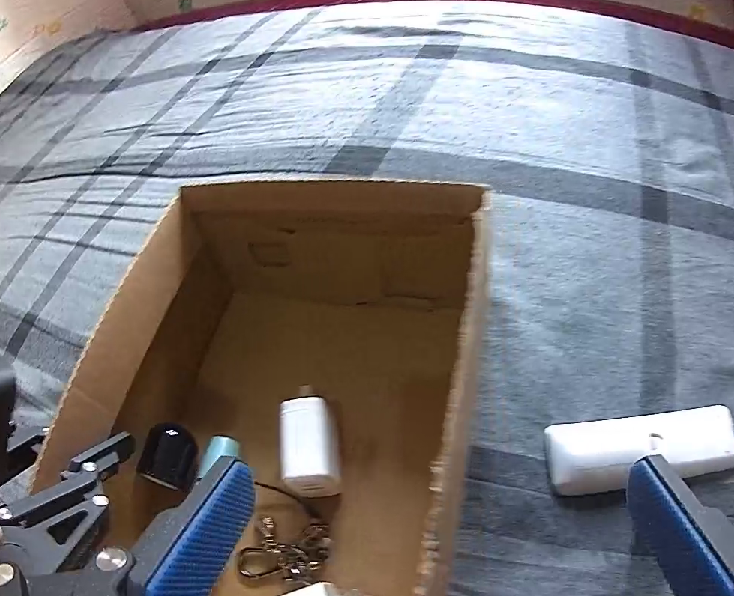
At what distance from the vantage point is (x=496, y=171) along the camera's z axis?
17.13 inches

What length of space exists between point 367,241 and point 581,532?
22.5cm

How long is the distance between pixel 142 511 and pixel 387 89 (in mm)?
551

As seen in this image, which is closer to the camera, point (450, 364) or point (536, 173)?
point (450, 364)

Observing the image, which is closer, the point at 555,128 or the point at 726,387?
the point at 726,387

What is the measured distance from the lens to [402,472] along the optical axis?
0.874ft

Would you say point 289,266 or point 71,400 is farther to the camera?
point 289,266

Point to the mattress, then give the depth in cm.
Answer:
(452, 96), 53.9 cm

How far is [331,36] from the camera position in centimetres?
72.4

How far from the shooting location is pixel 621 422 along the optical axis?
0.808 feet

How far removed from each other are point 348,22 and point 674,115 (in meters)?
0.583

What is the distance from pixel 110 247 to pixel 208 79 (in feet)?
1.314

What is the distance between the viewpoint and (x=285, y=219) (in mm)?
303

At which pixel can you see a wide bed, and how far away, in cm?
(602, 168), 41.7 cm

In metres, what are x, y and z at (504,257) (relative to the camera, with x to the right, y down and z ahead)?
(0.110, -0.034, 0.363)

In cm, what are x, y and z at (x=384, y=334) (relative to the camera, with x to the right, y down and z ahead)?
(1.2, 2.6, 33.1)

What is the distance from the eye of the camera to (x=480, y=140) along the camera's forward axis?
0.472 m

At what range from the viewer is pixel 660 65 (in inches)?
21.51

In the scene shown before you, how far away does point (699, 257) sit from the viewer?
1.076 feet
